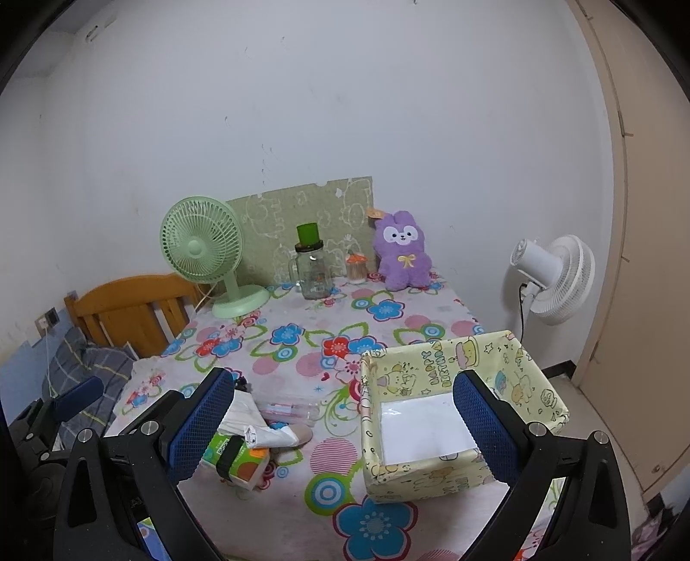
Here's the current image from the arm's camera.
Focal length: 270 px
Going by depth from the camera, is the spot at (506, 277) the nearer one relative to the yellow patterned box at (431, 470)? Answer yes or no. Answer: No
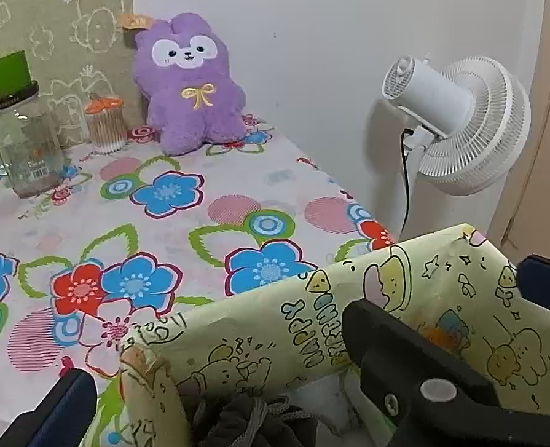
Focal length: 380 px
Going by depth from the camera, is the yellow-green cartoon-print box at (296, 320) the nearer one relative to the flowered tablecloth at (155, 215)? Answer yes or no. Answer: Yes
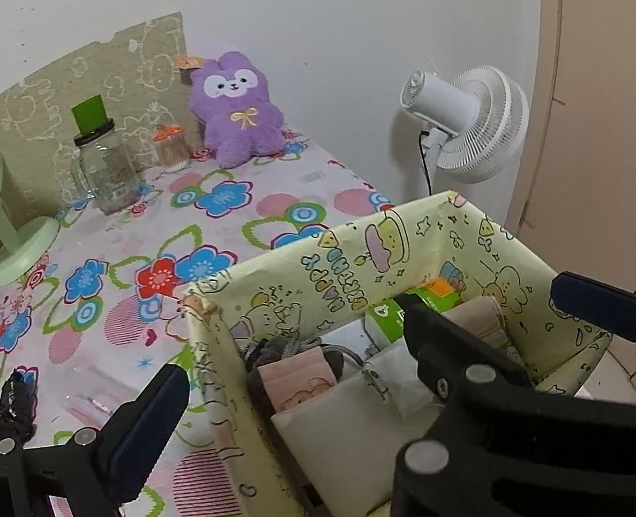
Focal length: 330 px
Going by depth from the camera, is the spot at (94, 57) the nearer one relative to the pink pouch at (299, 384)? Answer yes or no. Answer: No
